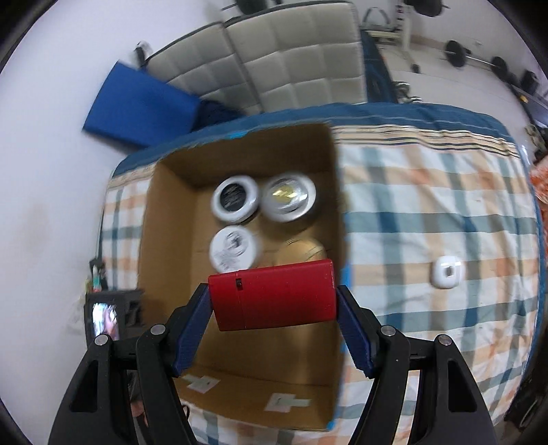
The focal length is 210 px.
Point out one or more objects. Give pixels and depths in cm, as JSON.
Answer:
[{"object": "red case", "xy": [272, 296], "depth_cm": 10.6}, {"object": "cardboard box", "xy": [164, 239], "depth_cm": 29.0}, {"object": "checked bedspread", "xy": [427, 219], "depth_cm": 24.9}]

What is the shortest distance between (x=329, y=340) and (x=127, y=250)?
0.452 meters

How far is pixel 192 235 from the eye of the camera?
1.160ft

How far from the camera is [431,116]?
25.5 cm

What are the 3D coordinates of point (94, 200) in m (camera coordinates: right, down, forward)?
(-0.582, -0.105, 0.505)

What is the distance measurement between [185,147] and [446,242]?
0.402m

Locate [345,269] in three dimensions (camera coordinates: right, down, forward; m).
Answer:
(0.062, 0.031, 0.168)

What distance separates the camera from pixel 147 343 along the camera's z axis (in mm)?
61

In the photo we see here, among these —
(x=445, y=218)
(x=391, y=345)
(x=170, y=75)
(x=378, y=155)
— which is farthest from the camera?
(x=170, y=75)

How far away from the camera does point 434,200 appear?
0.248 meters

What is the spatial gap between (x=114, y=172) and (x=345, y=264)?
66.5 centimetres

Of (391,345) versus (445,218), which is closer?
(391,345)

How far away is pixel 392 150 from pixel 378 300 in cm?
23.1

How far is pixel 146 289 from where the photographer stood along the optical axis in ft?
0.813

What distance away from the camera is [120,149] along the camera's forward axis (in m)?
0.583

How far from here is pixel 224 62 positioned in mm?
580

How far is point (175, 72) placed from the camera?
611 mm

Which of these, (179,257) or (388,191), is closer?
(388,191)
